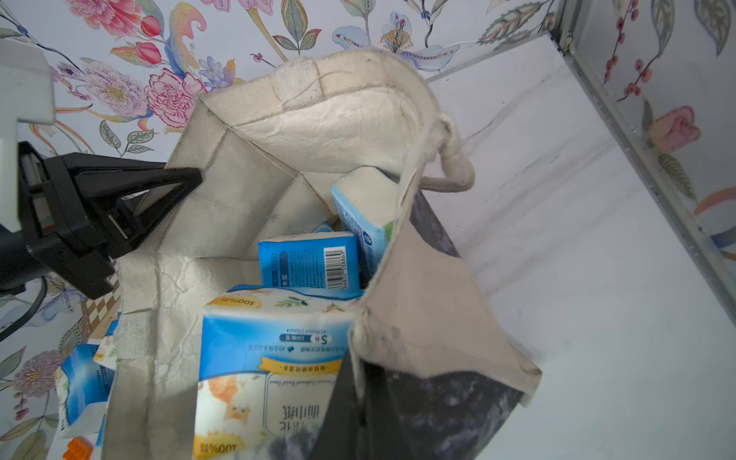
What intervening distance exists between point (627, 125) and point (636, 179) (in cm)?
12.9

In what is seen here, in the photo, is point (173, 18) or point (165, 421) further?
point (173, 18)

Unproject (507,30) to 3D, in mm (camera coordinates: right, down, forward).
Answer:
(277, -332, 481)

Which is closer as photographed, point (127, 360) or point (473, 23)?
point (127, 360)

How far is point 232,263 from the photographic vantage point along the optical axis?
0.291 m

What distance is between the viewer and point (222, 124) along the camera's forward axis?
0.718 feet

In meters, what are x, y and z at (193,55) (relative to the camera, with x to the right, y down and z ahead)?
(-0.317, -0.292, 0.489)

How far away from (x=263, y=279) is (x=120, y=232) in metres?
0.110

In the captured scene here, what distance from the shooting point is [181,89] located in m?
0.542

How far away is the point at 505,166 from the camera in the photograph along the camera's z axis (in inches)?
15.23

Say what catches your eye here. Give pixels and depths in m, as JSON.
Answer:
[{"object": "pale blue pack", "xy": [360, 203], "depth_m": 0.237}]

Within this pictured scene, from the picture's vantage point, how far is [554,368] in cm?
28.3

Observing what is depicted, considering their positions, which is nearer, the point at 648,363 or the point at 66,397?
the point at 648,363

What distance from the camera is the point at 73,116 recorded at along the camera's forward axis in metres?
0.571

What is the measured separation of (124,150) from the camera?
2.170ft

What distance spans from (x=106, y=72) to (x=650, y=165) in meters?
0.933

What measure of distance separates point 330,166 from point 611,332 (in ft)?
1.128

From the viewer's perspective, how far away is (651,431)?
24.1 cm
